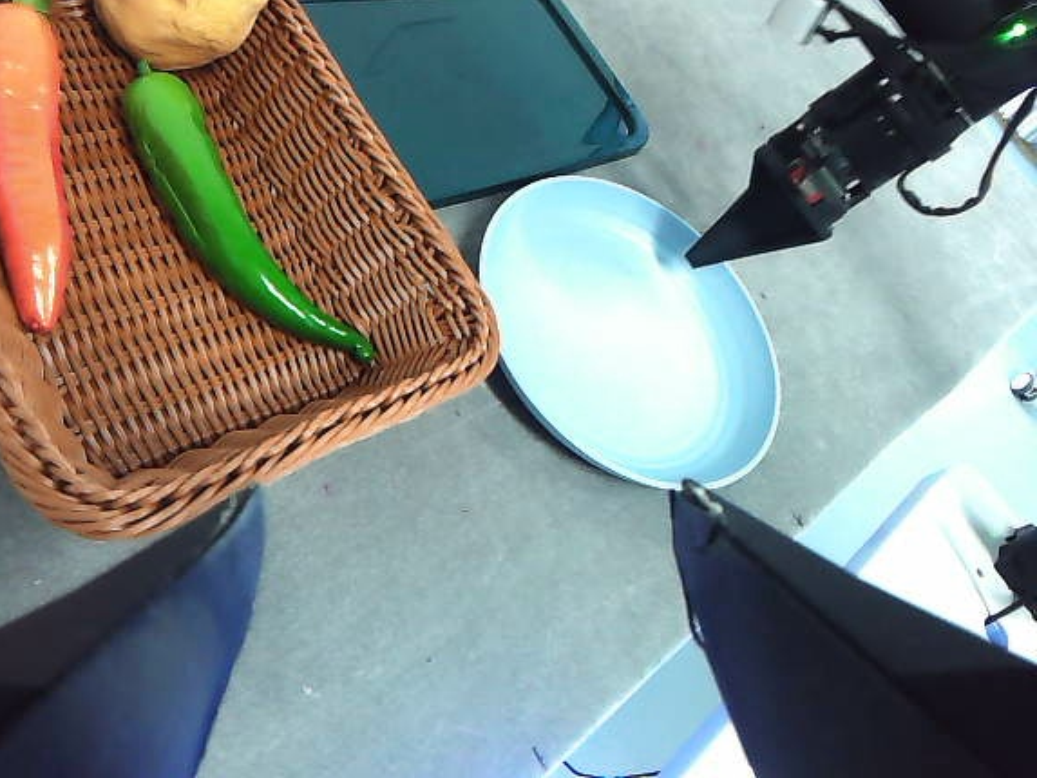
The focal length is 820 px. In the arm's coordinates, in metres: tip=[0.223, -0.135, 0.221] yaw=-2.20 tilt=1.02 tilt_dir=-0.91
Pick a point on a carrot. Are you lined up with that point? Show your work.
Carrot: at (19, 136)
Where the gripper would land if lowered straight down: (230, 732)
Offset right in the image ≈ -0.122 m
Offset up in the image ≈ 0.193 m
Image right, in the arm's axes = (cos(yaw), sin(yaw)) = (cos(-2.20), sin(-2.20)) = (-0.589, -0.808)
Image up, in the arm's axes = (-sin(yaw), cos(yaw)) = (0.808, -0.589)
Move = offset right × image right + offset up × image up = -0.122 × (-0.589, -0.808) + 0.193 × (0.808, -0.589) = (0.228, -0.015) m
Goal = tip + move = (0.223, -0.135) + (0.228, -0.015) = (0.451, -0.150) m
Length of the move = √(0.228² + (-0.015)²) = 0.228 m
Lined up (within 0.02 m)? 0.228 ≥ 0.02, so no
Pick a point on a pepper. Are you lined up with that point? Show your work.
Pepper: at (216, 214)
Where the gripper would land if lowered straight down: (230, 732)
Offset right in the image ≈ -0.046 m
Offset up in the image ≈ 0.190 m
Image right, in the arm's axes = (cos(yaw), sin(yaw)) = (cos(-2.20), sin(-2.20)) = (-0.589, -0.808)
Image up, in the arm's axes = (-sin(yaw), cos(yaw)) = (0.808, -0.589)
Move = offset right × image right + offset up × image up = -0.046 × (-0.589, -0.808) + 0.190 × (0.808, -0.589) = (0.181, -0.075) m
Goal = tip + move = (0.223, -0.135) + (0.181, -0.075) = (0.404, -0.210) m
Length of the move = √(0.181² + (-0.075)²) = 0.196 m
Lined up (within 0.02 m)? 0.196 ≥ 0.02, so no
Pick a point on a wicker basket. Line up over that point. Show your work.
Wicker basket: at (422, 297)
Where the gripper would land if lowered straight down: (230, 732)
Offset right in the image ≈ 0.046 m
Offset up in the image ≈ 0.172 m
Image right, in the arm's axes = (cos(yaw), sin(yaw)) = (cos(-2.20), sin(-2.20)) = (-0.589, -0.808)
Image up, in the arm's axes = (-sin(yaw), cos(yaw)) = (0.808, -0.589)
Move = offset right × image right + offset up × image up = 0.046 × (-0.589, -0.808) + 0.172 × (0.808, -0.589) = (0.112, -0.138) m
Goal = tip + move = (0.223, -0.135) + (0.112, -0.138) = (0.335, -0.273) m
Length of the move = √(0.112² + (-0.138)²) = 0.178 m
Already lined up (within 0.02 m)? 0.178 ≥ 0.02, so no
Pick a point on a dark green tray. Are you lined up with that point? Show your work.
Dark green tray: at (476, 71)
Where the gripper would land if lowered straight down: (230, 732)
Offset right in the image ≈ 0.090 m
Offset up in the image ≈ 0.393 m
Image right, in the arm's axes = (cos(yaw), sin(yaw)) = (cos(-2.20), sin(-2.20)) = (-0.589, -0.808)
Image up, in the arm's axes = (-sin(yaw), cos(yaw)) = (0.808, -0.589)
Move = offset right × image right + offset up × image up = 0.090 × (-0.589, -0.808) + 0.393 × (0.808, -0.589) = (0.265, -0.304) m
Goal = tip + move = (0.223, -0.135) + (0.265, -0.304) = (0.488, -0.439) m
Length of the move = √(0.265² + (-0.304)²) = 0.403 m
Lined up (within 0.02 m)? 0.403 ≥ 0.02, so no
